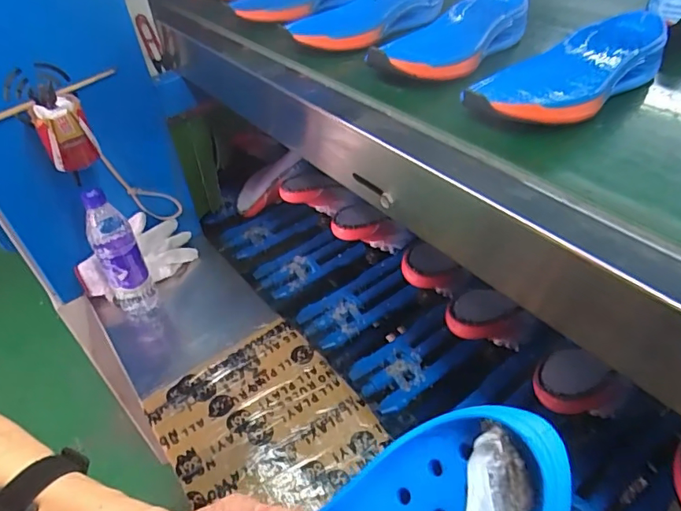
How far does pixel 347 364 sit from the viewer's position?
0.777 meters

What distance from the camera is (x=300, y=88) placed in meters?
0.539

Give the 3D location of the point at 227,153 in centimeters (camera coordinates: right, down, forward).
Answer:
(-22.0, -19.7, 95.8)

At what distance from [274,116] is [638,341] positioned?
55.8cm

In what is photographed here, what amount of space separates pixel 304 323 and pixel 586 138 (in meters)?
0.511

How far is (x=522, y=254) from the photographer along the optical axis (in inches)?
29.12

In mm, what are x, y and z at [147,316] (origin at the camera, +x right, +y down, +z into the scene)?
(-319, 100, 813)

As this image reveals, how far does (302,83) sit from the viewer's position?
21.77 inches

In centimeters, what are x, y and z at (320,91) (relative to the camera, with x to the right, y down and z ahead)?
(-2.2, -17.4, 52.7)

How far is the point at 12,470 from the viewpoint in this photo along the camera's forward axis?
310mm

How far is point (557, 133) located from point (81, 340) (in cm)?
83.9

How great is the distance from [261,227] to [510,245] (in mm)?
480

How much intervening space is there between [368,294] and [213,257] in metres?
0.293

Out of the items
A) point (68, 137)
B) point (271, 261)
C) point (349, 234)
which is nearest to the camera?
point (68, 137)

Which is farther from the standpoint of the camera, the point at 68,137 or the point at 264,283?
the point at 264,283

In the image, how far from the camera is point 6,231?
2.523ft

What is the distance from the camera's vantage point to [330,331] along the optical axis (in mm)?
809

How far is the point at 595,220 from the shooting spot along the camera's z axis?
1.121 ft

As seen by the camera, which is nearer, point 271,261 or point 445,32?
point 445,32

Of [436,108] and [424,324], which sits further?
[424,324]

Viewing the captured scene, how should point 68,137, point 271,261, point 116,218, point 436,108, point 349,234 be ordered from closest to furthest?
point 436,108, point 68,137, point 116,218, point 349,234, point 271,261

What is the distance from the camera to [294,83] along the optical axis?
561 millimetres

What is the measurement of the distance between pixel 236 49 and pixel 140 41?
0.201 metres
